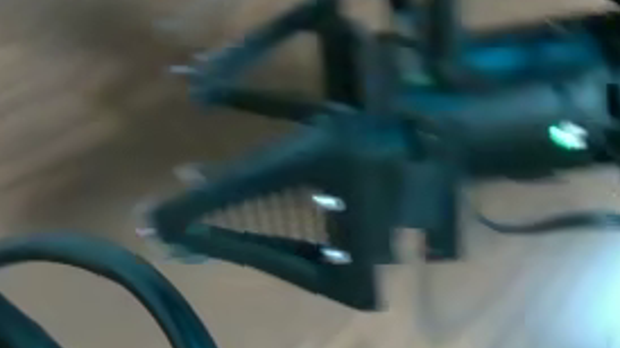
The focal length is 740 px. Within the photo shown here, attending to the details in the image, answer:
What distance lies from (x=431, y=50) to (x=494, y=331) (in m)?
0.27

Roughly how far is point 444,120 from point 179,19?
30.3cm

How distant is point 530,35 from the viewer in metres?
0.26

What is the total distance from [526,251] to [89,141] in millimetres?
304

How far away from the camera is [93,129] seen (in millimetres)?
418

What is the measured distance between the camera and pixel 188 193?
0.23 metres

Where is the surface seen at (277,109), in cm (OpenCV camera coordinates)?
(-1.6, -2.8, 33.3)

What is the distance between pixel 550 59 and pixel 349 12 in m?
0.09

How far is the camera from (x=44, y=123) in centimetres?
40.6

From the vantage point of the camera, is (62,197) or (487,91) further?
(62,197)

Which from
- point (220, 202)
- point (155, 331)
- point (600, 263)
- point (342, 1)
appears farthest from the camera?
point (600, 263)

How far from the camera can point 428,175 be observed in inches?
9.30

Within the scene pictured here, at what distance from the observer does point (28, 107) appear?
1.337 feet

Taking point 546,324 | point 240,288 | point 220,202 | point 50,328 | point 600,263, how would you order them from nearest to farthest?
point 220,202 → point 50,328 → point 240,288 → point 546,324 → point 600,263

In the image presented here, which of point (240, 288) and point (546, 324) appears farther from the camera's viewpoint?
point (546, 324)

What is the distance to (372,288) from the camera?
23.4cm

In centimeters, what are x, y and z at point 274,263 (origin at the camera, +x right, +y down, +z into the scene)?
(-1.2, 3.0, 24.2)

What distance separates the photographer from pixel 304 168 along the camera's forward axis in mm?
220

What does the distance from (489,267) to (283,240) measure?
0.29m

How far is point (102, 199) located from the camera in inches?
15.60

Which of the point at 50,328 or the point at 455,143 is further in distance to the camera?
the point at 50,328

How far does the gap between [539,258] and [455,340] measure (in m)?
0.11

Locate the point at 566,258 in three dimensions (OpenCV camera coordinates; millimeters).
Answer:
(181, 61, 536)
